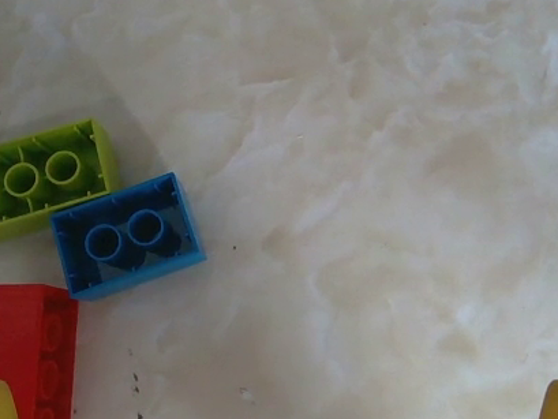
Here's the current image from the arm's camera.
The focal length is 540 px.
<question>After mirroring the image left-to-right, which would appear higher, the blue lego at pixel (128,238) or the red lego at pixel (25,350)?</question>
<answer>the blue lego</answer>
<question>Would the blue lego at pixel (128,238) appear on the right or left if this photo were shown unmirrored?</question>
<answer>left</answer>
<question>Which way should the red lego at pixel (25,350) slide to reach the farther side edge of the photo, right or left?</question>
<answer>right</answer>
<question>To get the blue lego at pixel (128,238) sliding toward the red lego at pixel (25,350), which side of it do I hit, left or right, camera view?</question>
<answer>right</answer>
